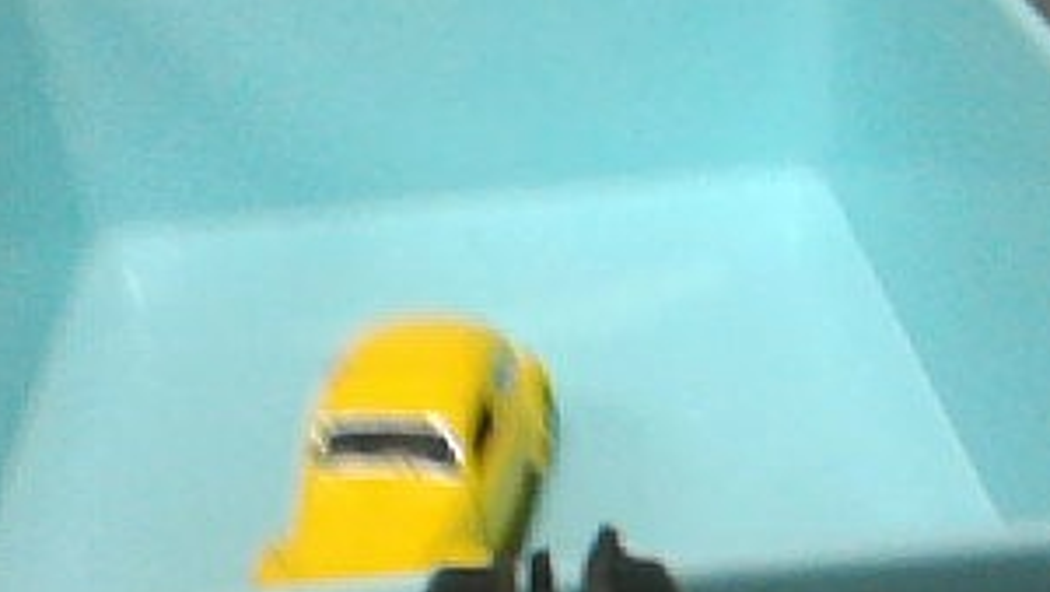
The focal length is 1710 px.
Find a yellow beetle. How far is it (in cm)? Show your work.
Position in the image: (439, 422)
Edges: (309, 430), (530, 511)
Apparent span = sqrt((530 - 309)^2 + (511 - 430)^2) = 235 px
Actual span: about 5.1 cm
Depth = focal length * actual span / apparent span = 1710 * 5.1 / 235 = 37.1 cm
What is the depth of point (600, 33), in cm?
48.8
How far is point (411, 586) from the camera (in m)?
0.196
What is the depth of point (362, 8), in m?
0.480
